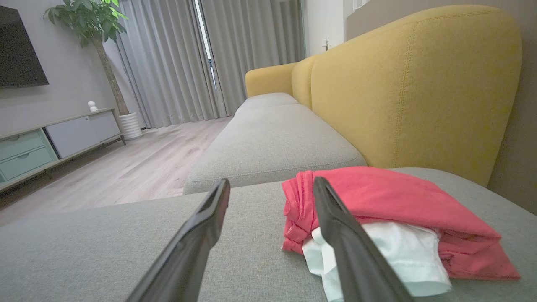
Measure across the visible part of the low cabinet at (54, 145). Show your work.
Actual span ≈ 35.0 cm
Edges: (45, 125), (61, 162)
Apparent span = √((61 − 45)² + (162 − 125)²) = 40 px
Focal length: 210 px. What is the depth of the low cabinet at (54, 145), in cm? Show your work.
Depth = focal length × actual span / apparent span = 210 × 35.0 / 40 = 183.8 cm
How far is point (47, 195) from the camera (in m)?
1.54
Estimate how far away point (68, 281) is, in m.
0.25
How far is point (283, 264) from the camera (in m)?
0.23
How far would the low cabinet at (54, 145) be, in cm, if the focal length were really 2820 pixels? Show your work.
Depth = focal length × actual span / apparent span = 2820 × 35.0 / 40 = 2467.5 cm
